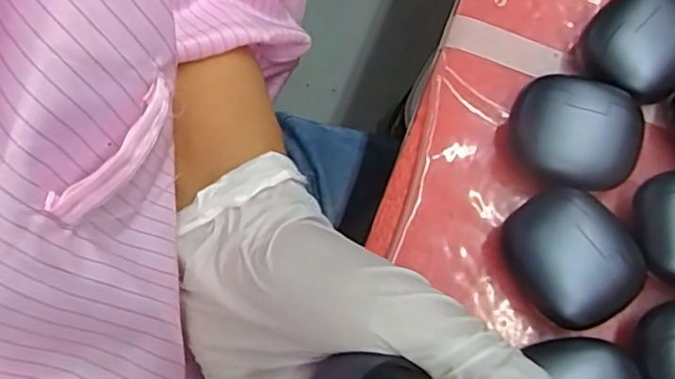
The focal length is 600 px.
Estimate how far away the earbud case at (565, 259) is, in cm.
26.0
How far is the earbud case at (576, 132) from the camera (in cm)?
27.6
